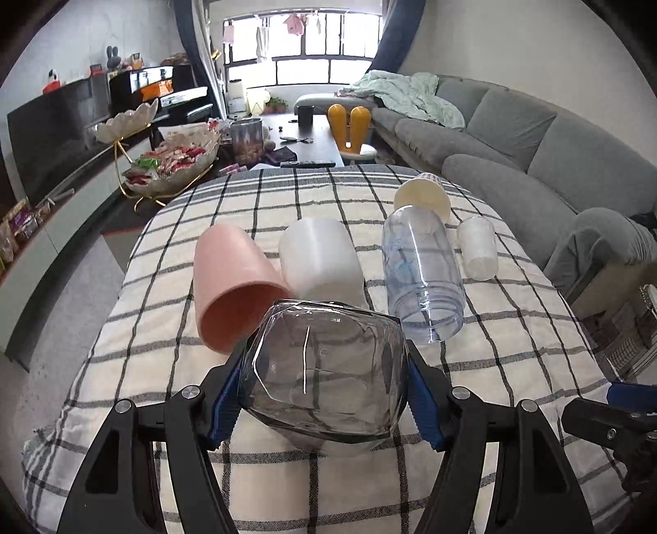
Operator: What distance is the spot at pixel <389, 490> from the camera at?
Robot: 118 millimetres
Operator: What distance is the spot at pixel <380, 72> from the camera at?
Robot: 1994 millimetres
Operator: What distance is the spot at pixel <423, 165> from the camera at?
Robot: 1194 millimetres
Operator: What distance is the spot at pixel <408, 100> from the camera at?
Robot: 1623 millimetres
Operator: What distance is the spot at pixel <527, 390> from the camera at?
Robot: 158 millimetres
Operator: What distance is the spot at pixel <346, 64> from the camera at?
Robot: 3214 millimetres
